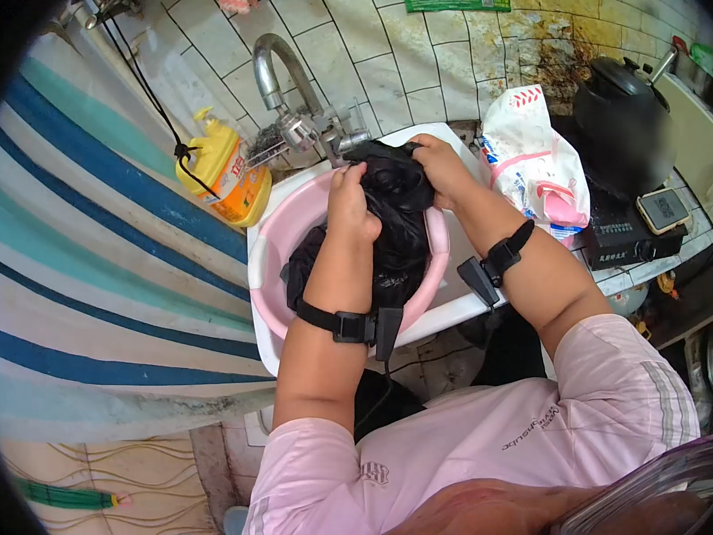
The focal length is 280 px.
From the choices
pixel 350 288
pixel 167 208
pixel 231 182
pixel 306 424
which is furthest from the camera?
pixel 231 182

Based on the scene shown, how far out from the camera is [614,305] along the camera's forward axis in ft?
1.72

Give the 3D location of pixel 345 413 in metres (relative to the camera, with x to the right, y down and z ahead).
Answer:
(-0.017, 0.185, 0.314)

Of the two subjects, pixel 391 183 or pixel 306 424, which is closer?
pixel 306 424

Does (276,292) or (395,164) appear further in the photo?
(276,292)

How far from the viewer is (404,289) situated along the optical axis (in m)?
0.43

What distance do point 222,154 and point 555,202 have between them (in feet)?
1.79

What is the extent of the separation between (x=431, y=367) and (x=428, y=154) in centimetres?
99.2

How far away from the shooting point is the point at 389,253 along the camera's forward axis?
42.0 cm

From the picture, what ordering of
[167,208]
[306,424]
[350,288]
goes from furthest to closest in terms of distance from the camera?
1. [167,208]
2. [350,288]
3. [306,424]

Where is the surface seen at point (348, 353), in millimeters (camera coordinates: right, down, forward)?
(-10, 103, 318)

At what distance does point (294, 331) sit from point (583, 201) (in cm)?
46.5

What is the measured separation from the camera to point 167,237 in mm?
396

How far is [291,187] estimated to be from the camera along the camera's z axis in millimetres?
571

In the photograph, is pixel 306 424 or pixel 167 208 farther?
pixel 167 208

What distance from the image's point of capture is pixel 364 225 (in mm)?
345

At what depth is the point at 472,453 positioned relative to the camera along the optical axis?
0.664 feet

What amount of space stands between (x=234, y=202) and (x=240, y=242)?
0.09 meters

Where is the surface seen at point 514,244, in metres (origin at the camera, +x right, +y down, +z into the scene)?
(0.191, -0.030, 0.293)

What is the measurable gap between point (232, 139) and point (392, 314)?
0.43m

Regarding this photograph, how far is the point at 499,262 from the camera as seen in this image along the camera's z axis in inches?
12.24

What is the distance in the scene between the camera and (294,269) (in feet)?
1.69

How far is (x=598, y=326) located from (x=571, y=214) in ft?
0.55
